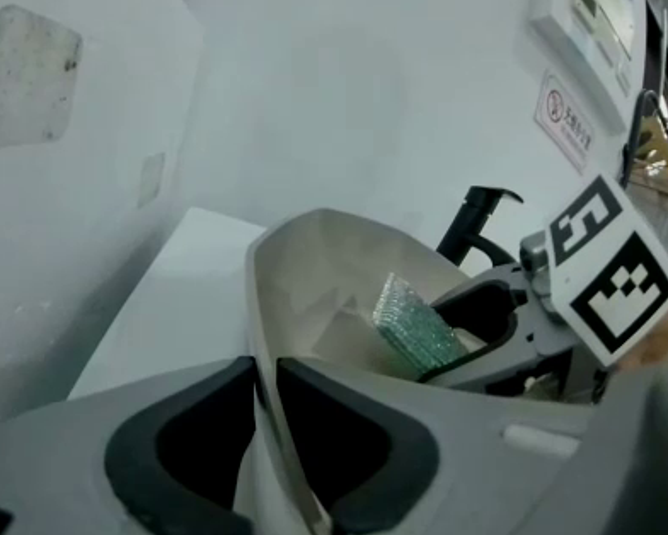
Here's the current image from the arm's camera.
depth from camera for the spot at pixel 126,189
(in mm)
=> 169
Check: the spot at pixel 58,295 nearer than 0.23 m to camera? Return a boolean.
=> True
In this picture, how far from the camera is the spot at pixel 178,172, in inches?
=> 11.3
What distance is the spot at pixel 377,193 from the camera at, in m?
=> 0.395
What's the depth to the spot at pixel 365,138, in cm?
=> 34.7
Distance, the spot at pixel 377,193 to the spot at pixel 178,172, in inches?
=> 11.7
